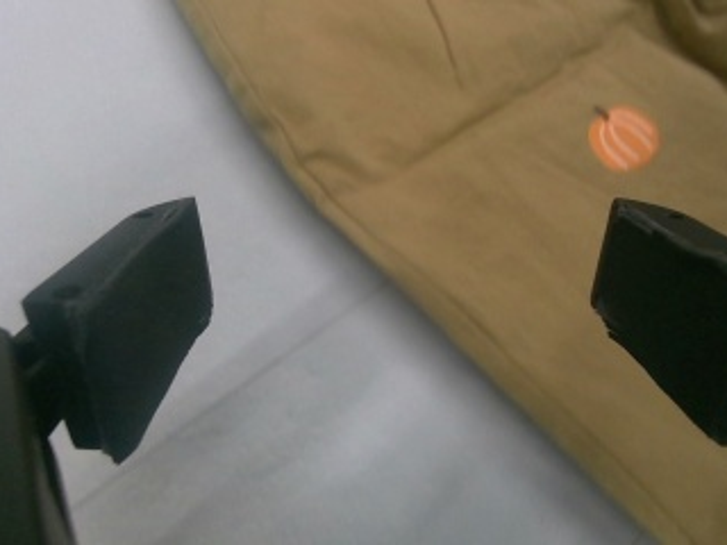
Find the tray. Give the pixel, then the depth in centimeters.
I'd need a view that shows the tray, and this one doesn't.
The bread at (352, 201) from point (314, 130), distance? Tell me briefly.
I can't see the bread here.
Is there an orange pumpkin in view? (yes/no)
Yes.
